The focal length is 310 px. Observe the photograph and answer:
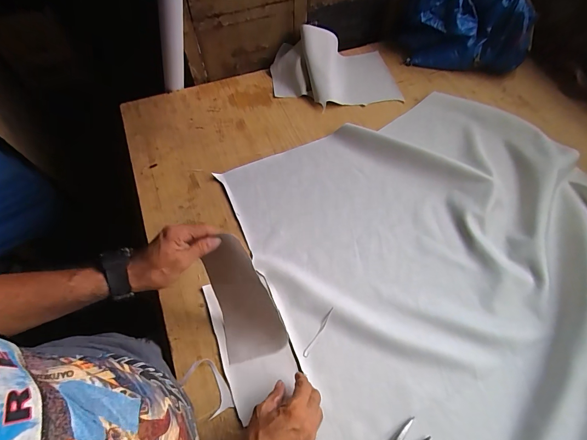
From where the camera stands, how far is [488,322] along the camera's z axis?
54.7 cm

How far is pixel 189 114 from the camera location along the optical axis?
0.79m

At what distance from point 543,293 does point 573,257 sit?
0.323 ft

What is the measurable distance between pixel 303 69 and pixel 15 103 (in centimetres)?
151.7

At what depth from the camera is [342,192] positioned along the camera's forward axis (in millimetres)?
694

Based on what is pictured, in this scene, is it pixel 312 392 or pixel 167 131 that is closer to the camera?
pixel 312 392

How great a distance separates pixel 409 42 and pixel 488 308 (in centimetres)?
73.7

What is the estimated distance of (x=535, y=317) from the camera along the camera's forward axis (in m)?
0.55

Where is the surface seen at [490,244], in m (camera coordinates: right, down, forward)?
(0.395, 0.050, 0.623)

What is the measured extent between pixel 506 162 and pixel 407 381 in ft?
1.74

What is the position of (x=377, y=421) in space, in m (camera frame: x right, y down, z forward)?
(0.129, 0.310, 0.477)

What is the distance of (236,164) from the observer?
0.72 metres

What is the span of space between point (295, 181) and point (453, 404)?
0.50m

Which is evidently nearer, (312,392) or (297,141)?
(312,392)

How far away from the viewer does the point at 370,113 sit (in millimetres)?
823

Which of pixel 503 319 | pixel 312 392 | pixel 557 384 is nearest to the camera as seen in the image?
pixel 312 392

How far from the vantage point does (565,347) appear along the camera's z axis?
506 mm

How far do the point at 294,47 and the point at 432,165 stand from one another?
50.7 cm

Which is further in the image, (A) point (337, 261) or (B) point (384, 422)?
(A) point (337, 261)

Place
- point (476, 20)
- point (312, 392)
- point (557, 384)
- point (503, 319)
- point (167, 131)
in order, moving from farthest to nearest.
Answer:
point (476, 20)
point (167, 131)
point (503, 319)
point (557, 384)
point (312, 392)

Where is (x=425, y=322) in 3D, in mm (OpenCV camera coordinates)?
(232, 181, 548)

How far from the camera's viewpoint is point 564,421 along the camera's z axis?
1.467 ft

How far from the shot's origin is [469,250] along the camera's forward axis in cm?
62.1
